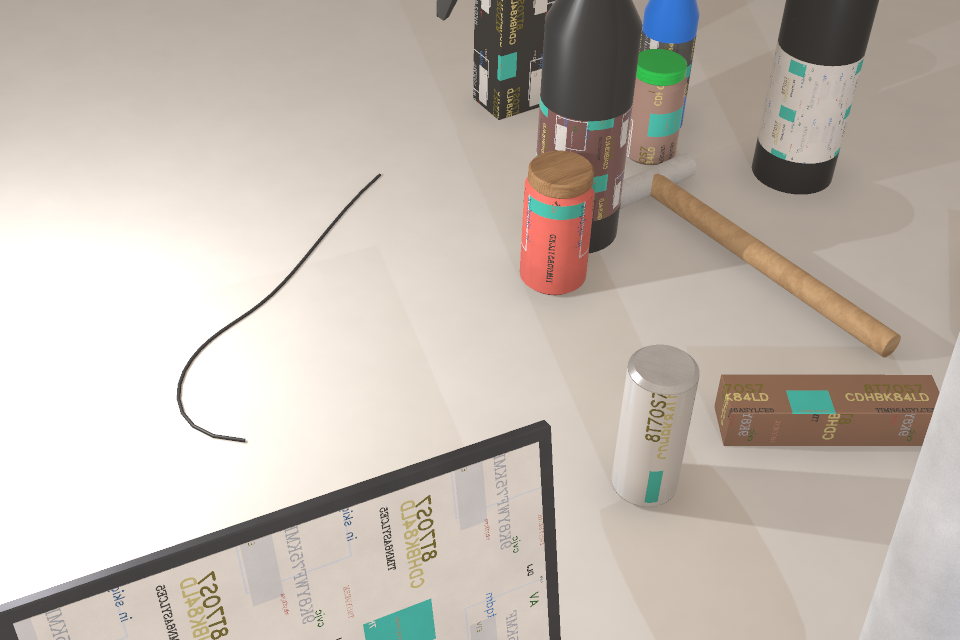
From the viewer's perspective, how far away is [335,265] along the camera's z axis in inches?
45.94

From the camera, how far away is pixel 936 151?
4.420 feet

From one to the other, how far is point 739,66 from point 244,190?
645 mm

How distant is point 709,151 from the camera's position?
1.34 metres

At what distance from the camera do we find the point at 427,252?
118.6cm

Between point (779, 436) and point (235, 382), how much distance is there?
470 mm

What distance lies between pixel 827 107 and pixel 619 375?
0.38 meters

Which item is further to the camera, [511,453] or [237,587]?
[511,453]

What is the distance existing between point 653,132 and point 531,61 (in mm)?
174

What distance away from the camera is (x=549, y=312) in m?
1.12

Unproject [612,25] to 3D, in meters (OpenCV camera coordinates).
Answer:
(0.116, -0.257, 1.034)

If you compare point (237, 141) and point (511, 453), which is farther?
point (237, 141)

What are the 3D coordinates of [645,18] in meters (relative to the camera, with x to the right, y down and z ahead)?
(0.181, -0.329, 1.292)

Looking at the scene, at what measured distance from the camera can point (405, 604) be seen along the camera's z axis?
73.4 centimetres

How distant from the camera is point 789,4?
1.17 m

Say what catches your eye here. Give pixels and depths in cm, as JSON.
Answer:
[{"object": "can", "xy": [654, 424], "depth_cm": 87.7}, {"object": "jar", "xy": [657, 106], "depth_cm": 125.7}]

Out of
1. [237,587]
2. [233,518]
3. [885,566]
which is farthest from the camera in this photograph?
[233,518]

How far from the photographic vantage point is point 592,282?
1156 millimetres
